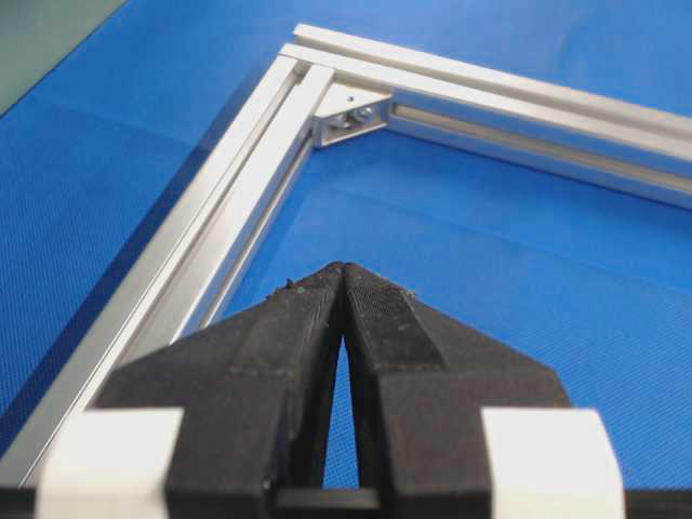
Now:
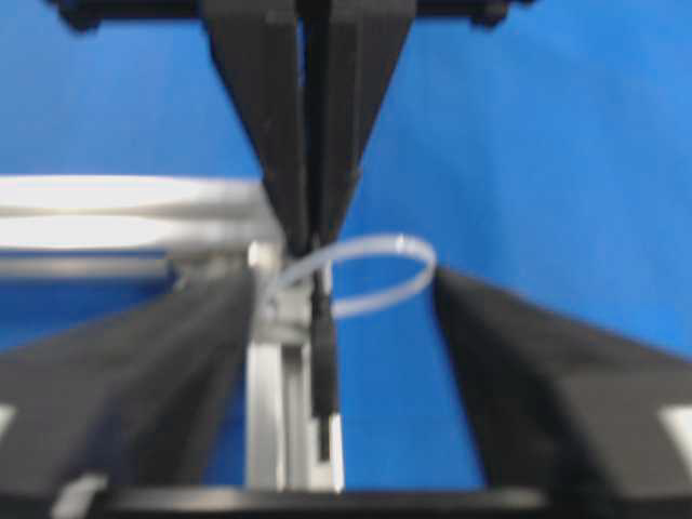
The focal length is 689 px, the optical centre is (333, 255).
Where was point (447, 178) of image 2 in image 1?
out of view
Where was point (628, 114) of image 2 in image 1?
out of view
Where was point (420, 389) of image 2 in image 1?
out of view
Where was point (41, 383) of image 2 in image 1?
on the gripper
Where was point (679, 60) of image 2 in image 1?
out of view
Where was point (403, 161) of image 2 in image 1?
out of view
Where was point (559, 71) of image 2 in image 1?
out of view
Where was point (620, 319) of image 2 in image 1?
out of view
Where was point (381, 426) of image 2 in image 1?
out of view
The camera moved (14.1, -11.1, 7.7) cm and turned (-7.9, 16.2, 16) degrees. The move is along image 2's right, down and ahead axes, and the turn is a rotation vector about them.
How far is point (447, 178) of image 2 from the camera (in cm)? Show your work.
Match in image 1: out of view, so can't triangulate
Depth ≈ 30.8 cm
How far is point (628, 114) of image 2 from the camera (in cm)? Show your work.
Match in image 1: out of view, so can't triangulate
Depth ≈ 34.2 cm
